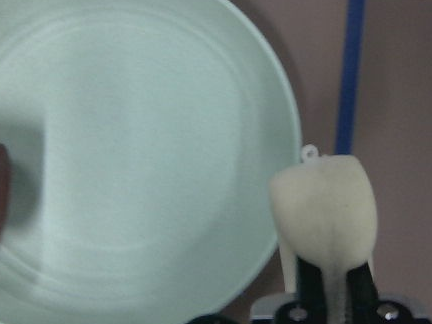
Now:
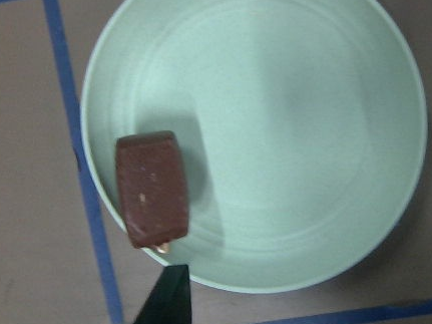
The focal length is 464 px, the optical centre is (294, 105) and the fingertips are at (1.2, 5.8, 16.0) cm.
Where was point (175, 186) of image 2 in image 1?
out of view
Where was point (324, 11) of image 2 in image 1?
[221, 51]
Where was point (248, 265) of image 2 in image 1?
[59, 310]
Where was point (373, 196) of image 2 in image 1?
[220, 261]
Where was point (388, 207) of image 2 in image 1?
[231, 277]
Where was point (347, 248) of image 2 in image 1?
[176, 313]
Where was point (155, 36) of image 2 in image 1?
[19, 30]
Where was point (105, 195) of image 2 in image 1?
out of view
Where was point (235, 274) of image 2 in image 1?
[39, 319]
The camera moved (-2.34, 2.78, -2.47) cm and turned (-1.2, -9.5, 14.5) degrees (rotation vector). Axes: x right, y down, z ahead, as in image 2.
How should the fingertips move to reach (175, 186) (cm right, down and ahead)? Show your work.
Match in image 1: out of view, so can't triangulate
Depth by eye: about 25.3 cm
Right of the camera = (x - centre x) * depth / focal length = (175 - 294) * 25.3 / 464 = -6.5 cm
Down from the camera = (y - centre y) * depth / focal length = (186 - 105) * 25.3 / 464 = 4.4 cm
From the fingertips = (right, down, depth) - fingertips = (-6.5, 4.4, 25.3) - (1.2, 5.8, 16.0) = (-7.7, -1.4, 9.3) cm
Between the fingers? no
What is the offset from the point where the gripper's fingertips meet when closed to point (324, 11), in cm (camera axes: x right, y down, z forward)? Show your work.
Match in image 1: (221, 51)
Lens distortion: small
With the camera's turn undone = (221, 51) rotated by (1.2, 9.5, -14.5) degrees = (285, 52)
Shift in y = 52 - 11 = 41 px
Pixels from centre = 52 - 105 = -53 px
Depth = (focal length * move down - pixels from centre * move ahead) / shift = (464 * 2.78 - (-53) * (-2.47)) / 41 = (1289.92 - 130.91) / 41 = 1159.01 / 41 = 28.3 cm
Right of the camera = (x - centre x) * depth / focal length = (324 - 294) * 28.3 / 464 = 1.8 cm
Down from the camera = (y - centre y) * depth / focal length = (11 - 105) * 28.3 / 464 = -5.7 cm
From the fingertips = (right, down, depth) - fingertips = (1.8, -5.7, 28.3) - (1.2, 5.8, 16.0) = (0.6, -11.5, 12.3) cm
Between the fingers? no
